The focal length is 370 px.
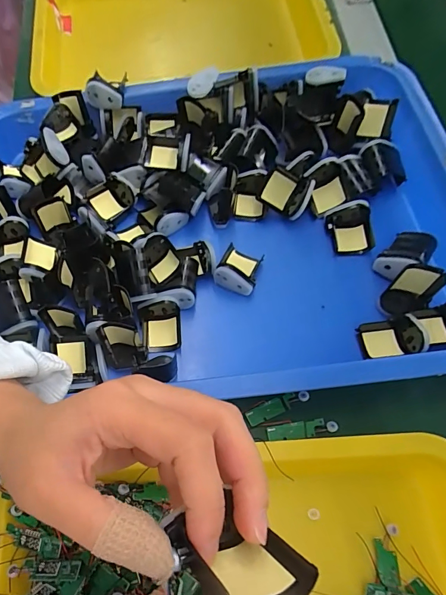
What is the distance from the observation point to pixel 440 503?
0.827 feet

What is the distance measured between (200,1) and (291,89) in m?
0.253

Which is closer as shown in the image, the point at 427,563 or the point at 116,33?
the point at 427,563

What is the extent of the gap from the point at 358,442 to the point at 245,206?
0.241 metres

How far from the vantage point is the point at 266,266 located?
1.223ft

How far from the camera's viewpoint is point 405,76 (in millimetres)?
463

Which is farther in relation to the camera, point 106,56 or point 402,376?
point 106,56

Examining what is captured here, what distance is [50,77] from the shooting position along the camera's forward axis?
0.515 metres

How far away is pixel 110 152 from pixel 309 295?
0.830 ft

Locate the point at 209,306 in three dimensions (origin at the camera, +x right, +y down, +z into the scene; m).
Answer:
(-0.016, 0.018, 0.347)

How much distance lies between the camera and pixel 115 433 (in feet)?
0.390

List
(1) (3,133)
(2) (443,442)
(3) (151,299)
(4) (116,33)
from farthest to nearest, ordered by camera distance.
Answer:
(4) (116,33)
(1) (3,133)
(3) (151,299)
(2) (443,442)

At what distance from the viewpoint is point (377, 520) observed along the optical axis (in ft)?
0.825

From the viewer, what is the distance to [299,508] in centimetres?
25.2

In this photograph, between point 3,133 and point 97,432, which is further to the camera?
point 3,133

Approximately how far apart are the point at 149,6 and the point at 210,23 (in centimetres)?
8.4

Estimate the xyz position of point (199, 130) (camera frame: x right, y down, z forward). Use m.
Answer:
(-0.031, -0.142, 0.403)

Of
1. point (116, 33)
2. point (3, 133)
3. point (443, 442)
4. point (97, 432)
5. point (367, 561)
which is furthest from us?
point (116, 33)

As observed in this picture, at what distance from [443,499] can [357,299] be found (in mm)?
169

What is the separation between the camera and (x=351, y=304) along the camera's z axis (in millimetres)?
357

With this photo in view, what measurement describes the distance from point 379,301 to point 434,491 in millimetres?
157

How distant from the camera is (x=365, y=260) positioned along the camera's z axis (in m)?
0.380

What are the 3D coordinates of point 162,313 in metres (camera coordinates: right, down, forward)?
(-0.055, 0.022, 0.322)
